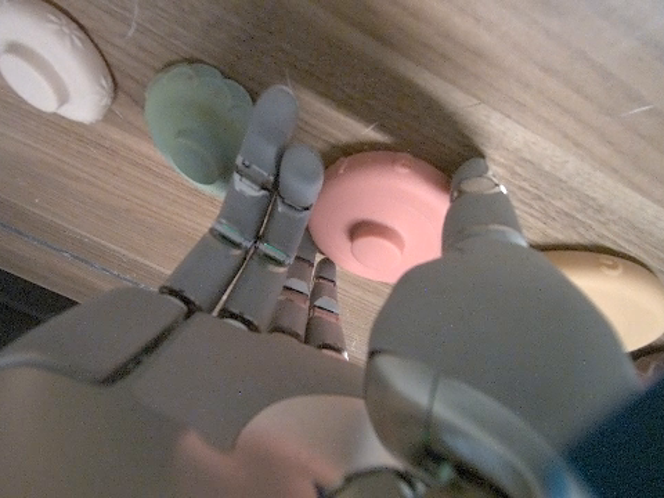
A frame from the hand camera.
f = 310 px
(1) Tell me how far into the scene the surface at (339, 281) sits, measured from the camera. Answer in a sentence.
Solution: The surface at (339, 281) has a depth from the camera of 24.1 centimeters.
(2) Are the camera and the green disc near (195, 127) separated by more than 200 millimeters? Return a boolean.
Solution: false
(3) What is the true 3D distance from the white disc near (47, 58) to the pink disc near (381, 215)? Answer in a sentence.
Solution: As the crow flies, the white disc near (47, 58) to the pink disc near (381, 215) is 15.8 centimeters.
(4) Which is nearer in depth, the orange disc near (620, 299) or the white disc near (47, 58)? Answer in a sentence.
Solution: Weighing the orange disc near (620, 299) against the white disc near (47, 58) for camera distance, the nearer is the white disc.
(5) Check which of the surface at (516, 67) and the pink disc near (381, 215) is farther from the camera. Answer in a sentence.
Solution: Between the surface at (516, 67) and the pink disc near (381, 215), the greater distance from the camera belongs to the pink disc near (381, 215).
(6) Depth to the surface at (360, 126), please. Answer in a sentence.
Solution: Along the camera's viewing axis, the surface at (360, 126) is 13.9 centimeters out.
